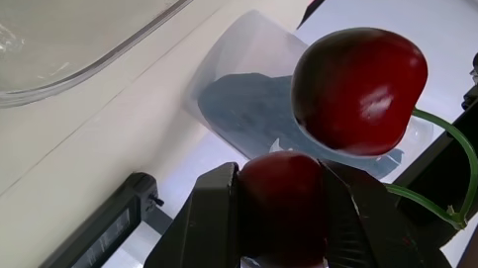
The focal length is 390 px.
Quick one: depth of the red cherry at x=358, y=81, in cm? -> around 8.7 centimeters
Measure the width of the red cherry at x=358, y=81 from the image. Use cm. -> around 3.0 centimeters
